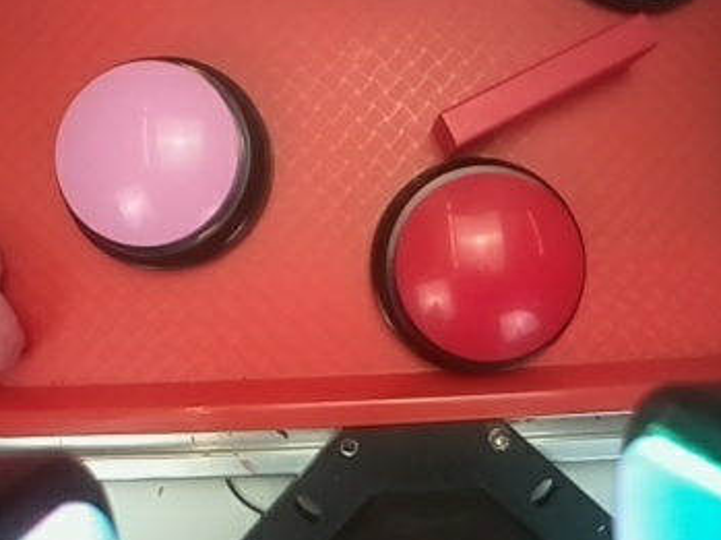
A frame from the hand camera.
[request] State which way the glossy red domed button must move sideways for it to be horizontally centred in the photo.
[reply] left
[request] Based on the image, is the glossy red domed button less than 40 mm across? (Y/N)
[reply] N
